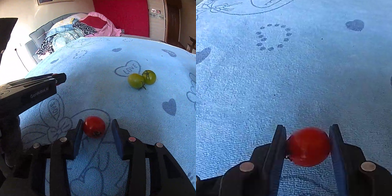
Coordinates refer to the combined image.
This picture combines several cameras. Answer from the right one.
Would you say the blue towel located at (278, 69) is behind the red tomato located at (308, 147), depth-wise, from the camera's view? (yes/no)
yes
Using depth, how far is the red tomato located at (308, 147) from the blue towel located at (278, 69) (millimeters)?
120 mm
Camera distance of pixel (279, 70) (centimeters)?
20.9 cm
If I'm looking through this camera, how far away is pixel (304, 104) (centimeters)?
17.8 cm
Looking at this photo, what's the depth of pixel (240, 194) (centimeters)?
6.6 cm
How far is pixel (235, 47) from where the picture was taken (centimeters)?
23.9 cm
